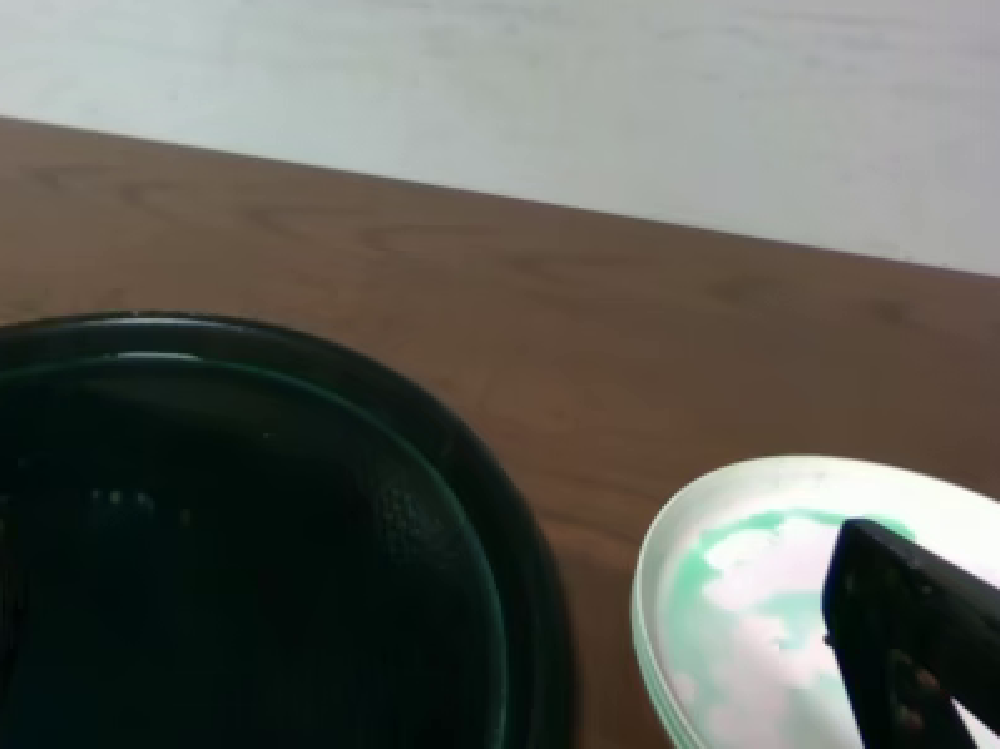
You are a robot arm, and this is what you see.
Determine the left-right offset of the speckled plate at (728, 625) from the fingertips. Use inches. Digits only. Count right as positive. 4.3
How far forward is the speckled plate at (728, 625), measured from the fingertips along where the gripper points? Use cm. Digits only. 13.5
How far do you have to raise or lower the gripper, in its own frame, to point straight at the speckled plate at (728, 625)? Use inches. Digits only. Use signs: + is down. 5.8
